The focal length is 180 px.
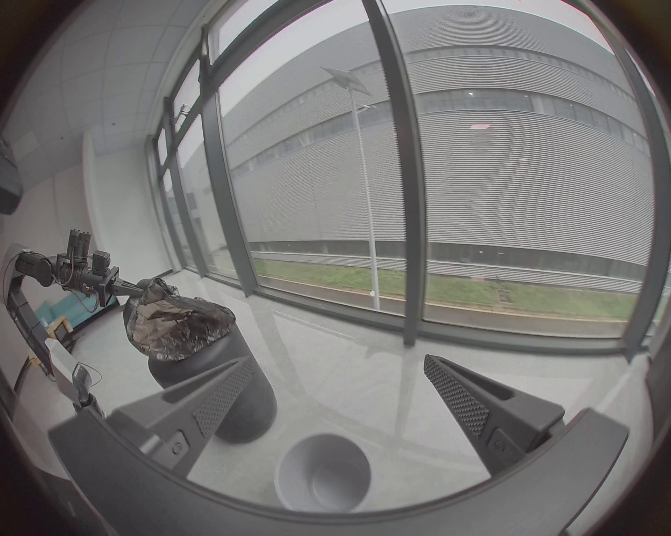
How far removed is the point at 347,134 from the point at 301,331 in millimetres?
1143

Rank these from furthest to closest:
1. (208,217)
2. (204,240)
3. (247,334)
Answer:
(204,240) → (208,217) → (247,334)

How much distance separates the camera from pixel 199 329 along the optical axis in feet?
1.325

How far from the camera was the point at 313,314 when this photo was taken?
128.4 centimetres

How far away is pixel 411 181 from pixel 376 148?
272 millimetres

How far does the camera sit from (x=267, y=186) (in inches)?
44.87

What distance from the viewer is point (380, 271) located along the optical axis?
0.970 metres

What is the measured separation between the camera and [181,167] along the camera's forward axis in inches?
71.89

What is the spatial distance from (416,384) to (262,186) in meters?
1.481

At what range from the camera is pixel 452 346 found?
2.581ft

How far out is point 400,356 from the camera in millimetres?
820

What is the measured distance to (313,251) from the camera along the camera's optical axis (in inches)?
45.99

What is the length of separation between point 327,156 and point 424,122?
1.602 ft

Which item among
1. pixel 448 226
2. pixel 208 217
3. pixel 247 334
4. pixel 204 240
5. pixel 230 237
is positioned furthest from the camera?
pixel 204 240

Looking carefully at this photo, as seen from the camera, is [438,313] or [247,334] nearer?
[438,313]

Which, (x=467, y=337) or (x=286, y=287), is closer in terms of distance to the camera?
(x=467, y=337)

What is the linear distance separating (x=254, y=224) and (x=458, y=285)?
57.80 inches

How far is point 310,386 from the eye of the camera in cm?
73.8

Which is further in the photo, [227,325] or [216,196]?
[216,196]

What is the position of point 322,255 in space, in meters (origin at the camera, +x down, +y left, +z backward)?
(-0.087, 0.089, -1.141)

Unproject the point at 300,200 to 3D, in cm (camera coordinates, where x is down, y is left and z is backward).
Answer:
(-42.1, 22.1, -104.7)

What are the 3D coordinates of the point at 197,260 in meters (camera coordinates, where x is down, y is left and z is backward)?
(-0.133, 2.152, -2.379)

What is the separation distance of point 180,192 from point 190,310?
264.4 cm
